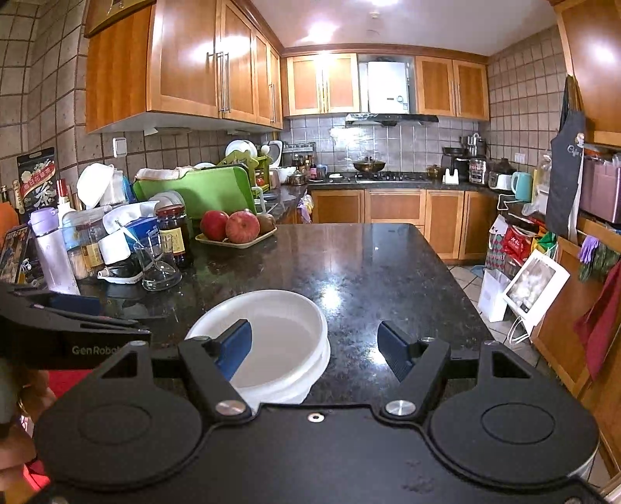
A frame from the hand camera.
Operator: Range to point x=320, y=20?
A: 1.1 metres
B: 1.7 metres
Robot: B
Operator: how far away is point x=256, y=25 from the camera in this shot
A: 2.6 metres
B: 7.5 metres
C: 1.5 metres
D: 4.4 metres
Robot: C
Operator: Need depth of point x=401, y=32 from the camera.
A: 1.8 metres
B: 3.2 metres
Robot: A
Operator: How far is point x=513, y=120 from where the picture was taken?
A: 1.9 metres
B: 5.1 metres
C: 8.3 metres
D: 3.1 metres
Robot: A
Operator: is point x=357, y=349 closer than 0.5 metres to the camera
A: No
B: Yes
Robot: B
Operator: From the camera's point of view, is point x=250, y=58 more than 0.6 metres away?
A: Yes
B: No
Robot: A
Operator: How far does point x=505, y=285 lie from the point of view of this shot?
A: 1.7 metres
B: 0.9 metres
C: 3.2 metres
Robot: A
Operator: What's the 3D distance point x=357, y=349 to point x=320, y=20?
A: 19.5 metres
B: 4.7 metres
C: 9.6 metres
D: 2.3 metres
Robot: D
